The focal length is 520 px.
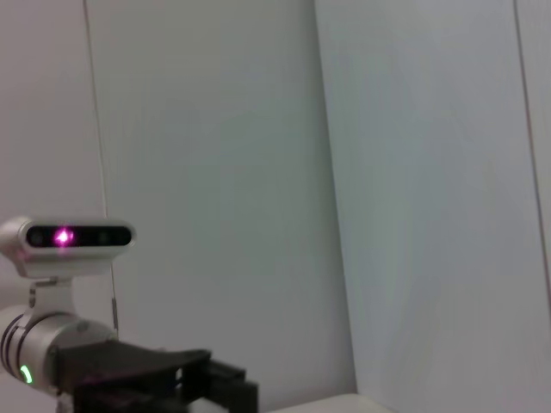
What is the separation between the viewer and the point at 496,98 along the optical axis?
1.910ft

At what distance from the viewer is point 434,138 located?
0.673 meters

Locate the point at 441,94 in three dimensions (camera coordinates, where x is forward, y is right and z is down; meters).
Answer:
(0.655, 0.200, -0.142)

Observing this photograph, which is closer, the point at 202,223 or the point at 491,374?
the point at 491,374

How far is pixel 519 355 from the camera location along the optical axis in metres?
0.591

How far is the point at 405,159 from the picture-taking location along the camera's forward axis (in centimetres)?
72.7

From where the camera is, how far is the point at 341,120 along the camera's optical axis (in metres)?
0.856

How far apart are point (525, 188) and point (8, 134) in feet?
2.193

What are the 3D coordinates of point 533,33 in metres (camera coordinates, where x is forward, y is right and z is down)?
(0.532, 0.255, -0.176)

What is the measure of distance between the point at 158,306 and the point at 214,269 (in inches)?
4.00

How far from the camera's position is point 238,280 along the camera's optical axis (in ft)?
2.772

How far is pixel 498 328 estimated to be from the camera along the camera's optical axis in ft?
2.014

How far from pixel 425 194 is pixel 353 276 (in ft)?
0.757

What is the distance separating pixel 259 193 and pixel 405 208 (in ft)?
0.802

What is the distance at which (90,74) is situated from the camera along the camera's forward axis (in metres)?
0.774

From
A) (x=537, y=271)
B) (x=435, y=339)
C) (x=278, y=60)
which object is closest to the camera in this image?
(x=537, y=271)

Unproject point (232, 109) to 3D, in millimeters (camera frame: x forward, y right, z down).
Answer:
(844, -80, -159)

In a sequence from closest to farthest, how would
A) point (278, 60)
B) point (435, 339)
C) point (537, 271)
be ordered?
point (537, 271)
point (435, 339)
point (278, 60)

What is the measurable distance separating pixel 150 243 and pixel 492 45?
53.7 centimetres

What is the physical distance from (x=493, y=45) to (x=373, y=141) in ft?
0.795

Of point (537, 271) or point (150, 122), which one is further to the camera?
point (150, 122)

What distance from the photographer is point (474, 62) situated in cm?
60.3

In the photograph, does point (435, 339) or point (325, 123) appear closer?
point (435, 339)
